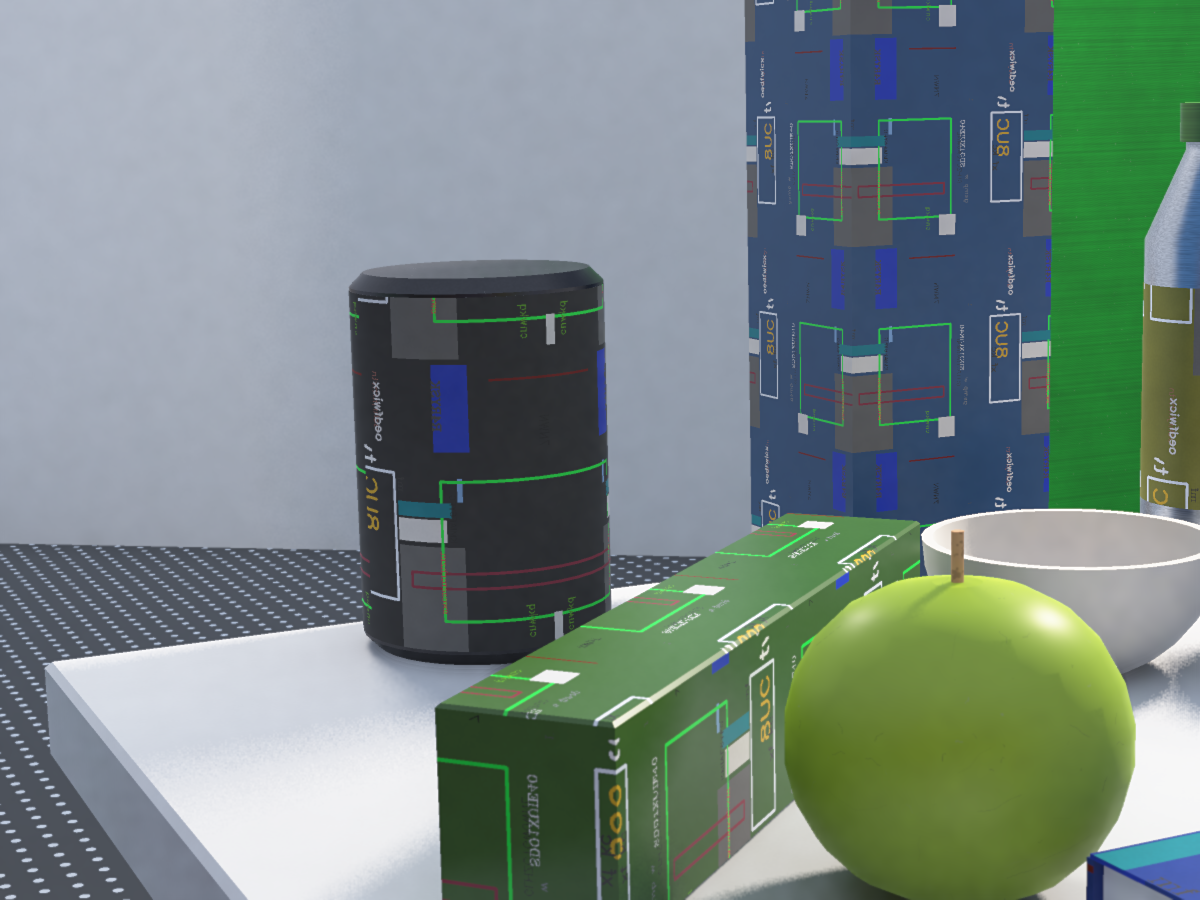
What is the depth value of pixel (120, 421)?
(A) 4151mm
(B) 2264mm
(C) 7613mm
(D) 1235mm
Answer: (A) 4151mm
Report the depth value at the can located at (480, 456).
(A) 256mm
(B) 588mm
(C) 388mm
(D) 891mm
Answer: (B) 588mm
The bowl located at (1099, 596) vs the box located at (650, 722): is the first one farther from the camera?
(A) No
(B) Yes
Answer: (B) Yes
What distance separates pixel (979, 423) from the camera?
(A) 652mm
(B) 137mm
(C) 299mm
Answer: (A) 652mm
